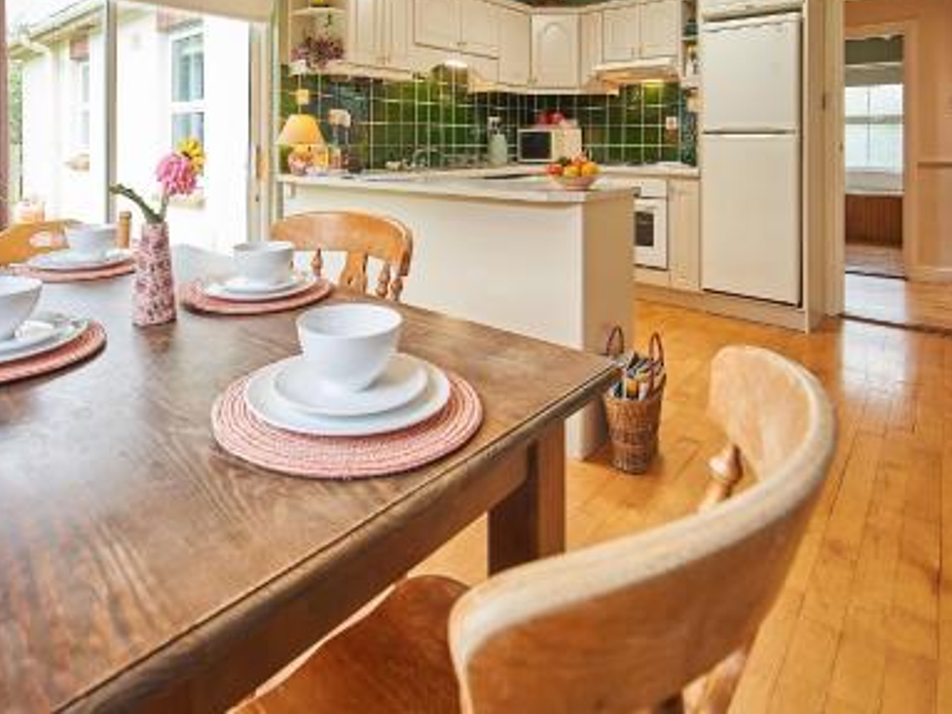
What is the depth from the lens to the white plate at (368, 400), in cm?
81.5
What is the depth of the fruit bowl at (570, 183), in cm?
282.0
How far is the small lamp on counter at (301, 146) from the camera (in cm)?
386.1
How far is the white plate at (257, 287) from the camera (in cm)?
140.5
